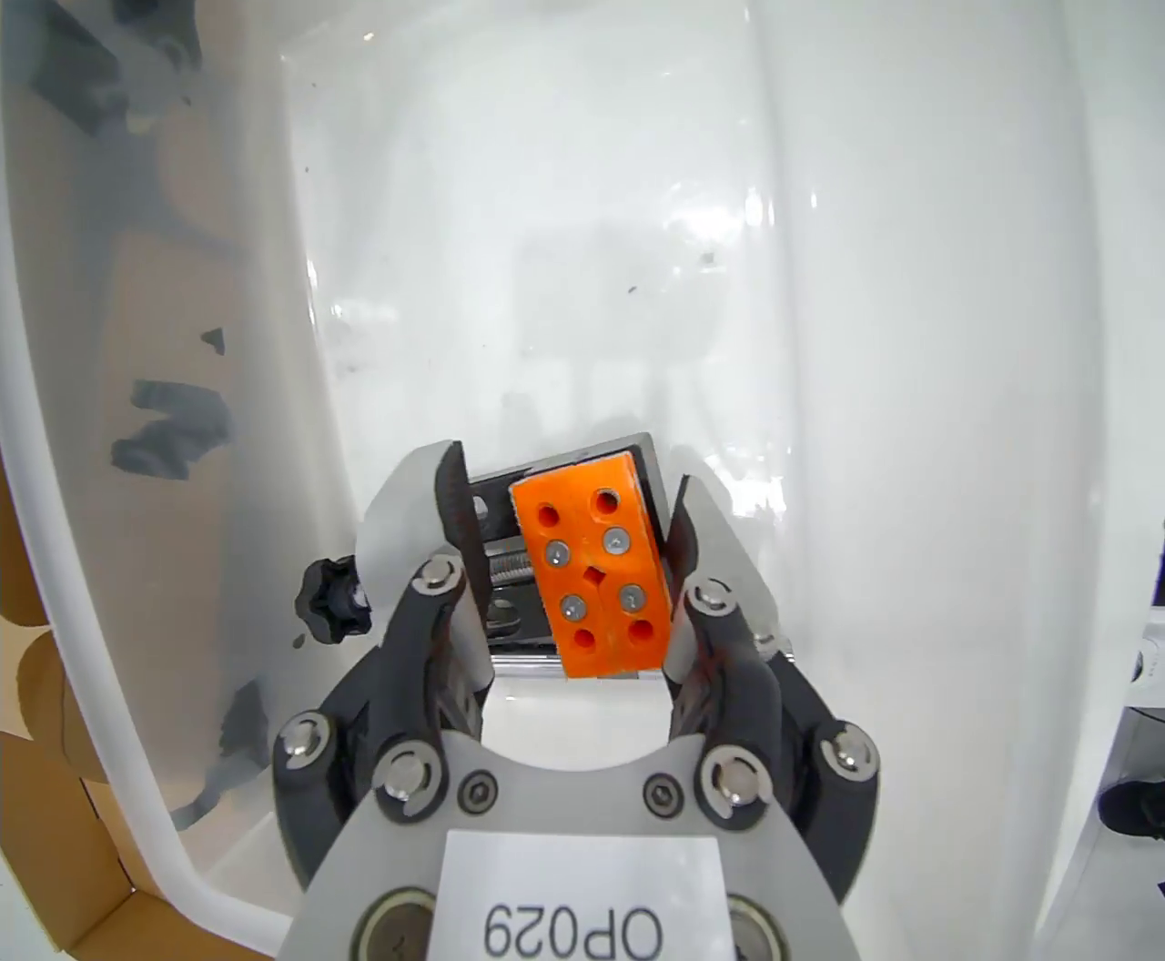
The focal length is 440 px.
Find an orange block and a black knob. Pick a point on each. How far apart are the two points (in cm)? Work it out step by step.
Orange block: pixel (589, 564), depth ≈ 11.1 cm
Black knob: pixel (329, 607), depth ≈ 14.1 cm
Offset in the image plane ≈ 8.6 cm
Depth offset = 14.1 − 11.1 = 3.0 cm
Distance = √(offset in the image plane² + depth offset²) = √(8.6² + 3.0²) = 9.1 cm
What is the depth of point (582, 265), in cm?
14.2
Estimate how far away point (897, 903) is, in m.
0.154
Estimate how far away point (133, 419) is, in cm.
11.9
